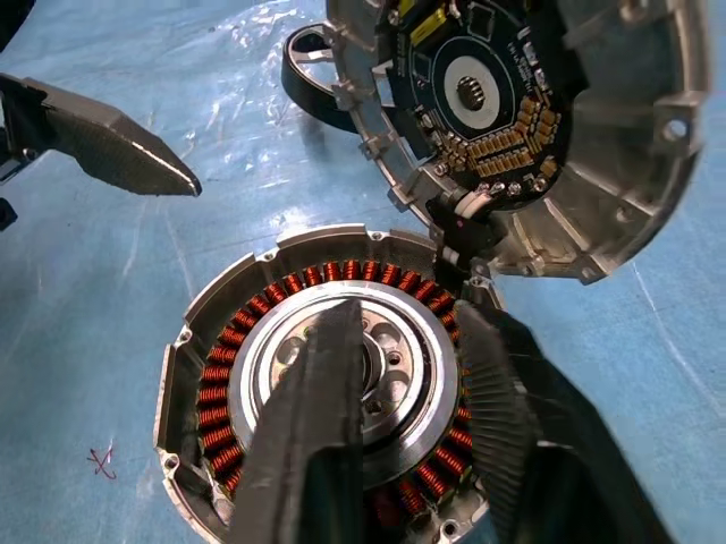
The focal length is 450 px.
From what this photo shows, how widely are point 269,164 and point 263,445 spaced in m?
0.180

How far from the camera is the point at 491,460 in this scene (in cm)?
7.3

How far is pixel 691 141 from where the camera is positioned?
63mm

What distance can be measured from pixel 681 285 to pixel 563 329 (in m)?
0.047

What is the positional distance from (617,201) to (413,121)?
58 mm

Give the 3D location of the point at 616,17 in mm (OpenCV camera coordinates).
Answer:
(37, -37, 64)

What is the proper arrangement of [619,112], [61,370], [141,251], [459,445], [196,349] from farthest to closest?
[141,251] → [61,370] → [196,349] → [459,445] → [619,112]

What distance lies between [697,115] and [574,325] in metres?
0.101

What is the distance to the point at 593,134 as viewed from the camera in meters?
0.078

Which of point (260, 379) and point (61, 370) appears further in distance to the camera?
point (61, 370)

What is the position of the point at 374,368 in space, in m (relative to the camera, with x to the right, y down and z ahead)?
(0.004, 0.022, 0.105)

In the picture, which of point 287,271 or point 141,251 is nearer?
point 287,271

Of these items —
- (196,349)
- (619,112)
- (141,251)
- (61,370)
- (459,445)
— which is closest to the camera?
(619,112)

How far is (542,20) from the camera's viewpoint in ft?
0.249

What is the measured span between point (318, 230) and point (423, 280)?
0.120 feet

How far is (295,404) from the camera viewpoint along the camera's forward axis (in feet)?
0.221

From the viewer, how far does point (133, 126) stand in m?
0.136

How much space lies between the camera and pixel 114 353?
16.3 centimetres

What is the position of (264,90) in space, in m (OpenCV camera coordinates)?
(-0.056, -0.111, 0.268)

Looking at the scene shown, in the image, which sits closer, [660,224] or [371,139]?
[660,224]

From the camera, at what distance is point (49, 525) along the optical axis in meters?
0.129

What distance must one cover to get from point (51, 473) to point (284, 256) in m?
0.099

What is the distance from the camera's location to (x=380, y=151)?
5.10 inches
